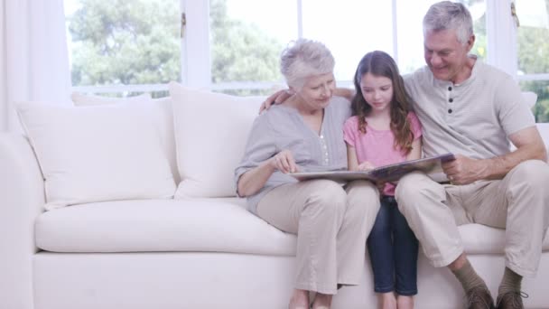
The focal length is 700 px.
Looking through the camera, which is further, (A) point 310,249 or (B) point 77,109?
(B) point 77,109

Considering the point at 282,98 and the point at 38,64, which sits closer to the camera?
the point at 282,98

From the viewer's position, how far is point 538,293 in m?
2.27

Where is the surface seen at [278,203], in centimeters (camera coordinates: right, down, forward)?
(1, 16, 231)

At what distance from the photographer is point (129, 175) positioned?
2717 millimetres

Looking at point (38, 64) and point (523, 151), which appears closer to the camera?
point (523, 151)

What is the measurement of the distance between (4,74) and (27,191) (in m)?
1.76

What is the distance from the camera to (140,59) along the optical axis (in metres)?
4.14

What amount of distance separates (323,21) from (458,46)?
1.70 m

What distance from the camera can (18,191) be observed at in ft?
7.82

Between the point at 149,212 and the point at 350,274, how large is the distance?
72 cm

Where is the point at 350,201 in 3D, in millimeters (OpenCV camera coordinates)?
(237, 147, 2189)

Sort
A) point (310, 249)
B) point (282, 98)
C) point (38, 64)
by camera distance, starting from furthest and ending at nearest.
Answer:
point (38, 64), point (282, 98), point (310, 249)

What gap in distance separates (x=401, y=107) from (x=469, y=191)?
382 millimetres

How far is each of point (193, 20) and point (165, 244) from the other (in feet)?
6.64

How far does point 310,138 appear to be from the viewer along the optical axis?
8.13 feet

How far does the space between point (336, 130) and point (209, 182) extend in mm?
591

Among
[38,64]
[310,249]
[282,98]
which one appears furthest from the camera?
[38,64]

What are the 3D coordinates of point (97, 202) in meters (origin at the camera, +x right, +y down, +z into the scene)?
(-0.66, 0.18, 2.63)

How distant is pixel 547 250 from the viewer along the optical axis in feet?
7.45

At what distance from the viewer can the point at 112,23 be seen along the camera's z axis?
414 cm

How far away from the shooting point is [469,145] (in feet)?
8.09

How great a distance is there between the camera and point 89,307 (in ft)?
7.73
